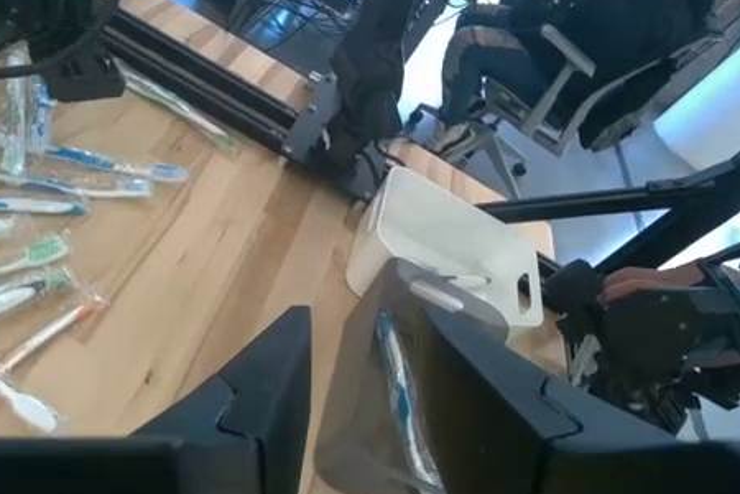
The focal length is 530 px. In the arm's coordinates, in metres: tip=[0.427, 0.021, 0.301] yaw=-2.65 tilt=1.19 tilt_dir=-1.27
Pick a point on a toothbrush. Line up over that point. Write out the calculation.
Toothbrush: at (48, 249)
Where the gripper would land: below the picture
Gap right in the picture ~ -0.118 m
Gap up in the picture ~ 0.225 m
Picture right, in the arm's axes = (cos(yaw), sin(yaw)) = (cos(-2.65), sin(-2.65)) = (-0.882, -0.472)
Picture up, in the arm's axes = (-sin(yaw), cos(yaw)) = (0.472, -0.882)
Move = gap right * picture right + gap up * picture up = -0.118 * (-0.882, -0.472) + 0.225 * (0.472, -0.882) = (0.210, -0.143) m
Target = tip + move = (0.427, 0.021) + (0.210, -0.143) = (0.637, -0.122) m
Length of the move = sqrt(0.210**2 + (-0.143)**2) = 0.254 m
Lined up before moving (within 0.02 m)? 0.254 >= 0.02, so no
